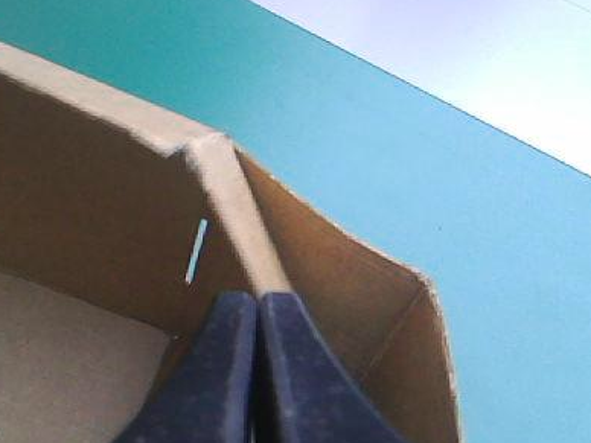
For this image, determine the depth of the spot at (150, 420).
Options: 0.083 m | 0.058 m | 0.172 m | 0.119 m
0.083 m
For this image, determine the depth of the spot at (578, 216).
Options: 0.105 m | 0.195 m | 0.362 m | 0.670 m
0.670 m
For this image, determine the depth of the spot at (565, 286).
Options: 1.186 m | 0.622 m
0.622 m
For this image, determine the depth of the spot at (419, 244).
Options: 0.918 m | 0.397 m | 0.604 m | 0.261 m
0.604 m
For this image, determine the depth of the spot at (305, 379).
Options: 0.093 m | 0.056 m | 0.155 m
0.093 m
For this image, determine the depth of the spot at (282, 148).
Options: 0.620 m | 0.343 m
0.620 m
